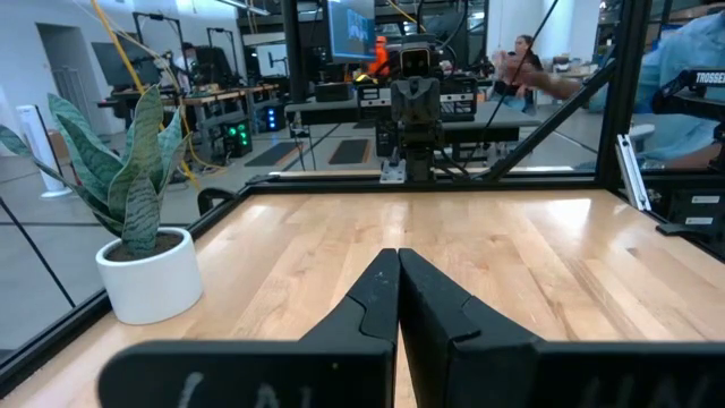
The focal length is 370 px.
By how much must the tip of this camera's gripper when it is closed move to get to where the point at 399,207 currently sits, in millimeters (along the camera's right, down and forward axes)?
(54, -18, 589)

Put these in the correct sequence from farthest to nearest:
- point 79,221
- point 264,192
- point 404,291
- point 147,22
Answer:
point 147,22 → point 79,221 → point 264,192 → point 404,291

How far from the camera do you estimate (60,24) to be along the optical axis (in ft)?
13.35

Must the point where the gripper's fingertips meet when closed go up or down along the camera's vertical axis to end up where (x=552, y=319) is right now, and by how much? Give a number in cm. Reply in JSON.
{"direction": "down", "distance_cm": 9.5}

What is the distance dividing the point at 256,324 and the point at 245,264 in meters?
0.15

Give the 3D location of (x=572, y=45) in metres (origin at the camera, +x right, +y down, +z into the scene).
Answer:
(2.495, -1.946, 4.371)

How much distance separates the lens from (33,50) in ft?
12.70

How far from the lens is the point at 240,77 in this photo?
4.13m

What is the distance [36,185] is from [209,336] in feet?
14.90

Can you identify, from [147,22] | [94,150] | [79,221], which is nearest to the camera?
[94,150]

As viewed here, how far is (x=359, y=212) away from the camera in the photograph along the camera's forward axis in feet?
2.27

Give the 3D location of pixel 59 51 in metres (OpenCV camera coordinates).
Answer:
(-3.455, -1.761, 4.096)

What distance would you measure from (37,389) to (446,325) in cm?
42.2

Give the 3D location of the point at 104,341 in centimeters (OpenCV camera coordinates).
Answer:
(-27.0, 13.9, 37.5)

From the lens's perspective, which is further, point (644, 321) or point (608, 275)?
point (608, 275)

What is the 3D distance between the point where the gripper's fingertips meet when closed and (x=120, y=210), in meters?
0.37

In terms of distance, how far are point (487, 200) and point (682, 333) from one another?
1.310ft

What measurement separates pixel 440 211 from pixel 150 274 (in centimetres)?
47.0

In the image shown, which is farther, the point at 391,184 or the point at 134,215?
the point at 391,184

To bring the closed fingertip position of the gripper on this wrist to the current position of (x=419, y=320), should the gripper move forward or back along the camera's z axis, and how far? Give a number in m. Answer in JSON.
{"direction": "back", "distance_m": 0.030}

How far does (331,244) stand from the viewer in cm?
56.8

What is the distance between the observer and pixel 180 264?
40.6cm

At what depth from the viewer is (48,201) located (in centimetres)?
333.0

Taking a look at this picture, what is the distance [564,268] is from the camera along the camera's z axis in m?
0.46

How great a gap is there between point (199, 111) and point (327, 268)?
11.821ft

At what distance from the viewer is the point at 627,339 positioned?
0.34 metres

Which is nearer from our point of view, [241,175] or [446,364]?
[446,364]
